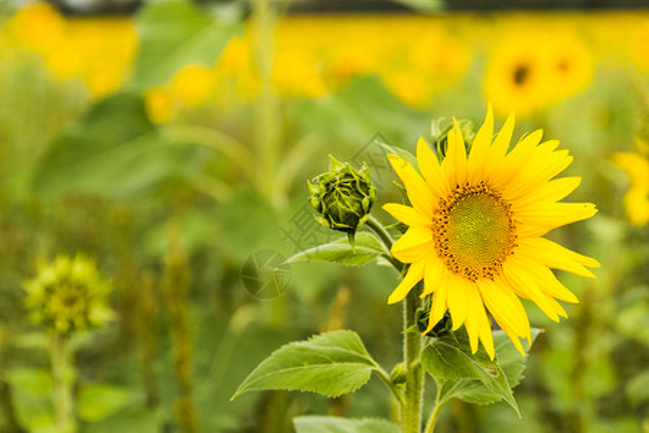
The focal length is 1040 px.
<question>Do you think the sunflower bud near <68, 295> or the broad green leaf near <111, 153> is closer to the camera?</question>
<answer>The sunflower bud is in front.</answer>
<question>Give an estimate of the distance between the blooming sunflower near <488, 231> and the broad green leaf near <111, 153>.</question>
<answer>The distance is about 80.5 cm.</answer>
<question>What's the distance to the sunflower center disc near <473, 231> from the camera position?</question>
<answer>About 59.0 cm.</answer>
<question>Looking at this photo, what's the depth of the blooming sunflower near <488, 231>?</question>
<answer>Roughly 58.8 cm.</answer>
<question>What's the range from the camera to the yellow petal near <554, 214>?</question>
<answer>Close to 56.6 cm.</answer>
<question>Need depth of the spot at <506, 241> from the camera.</question>
<answer>Approximately 58.5 cm.</answer>
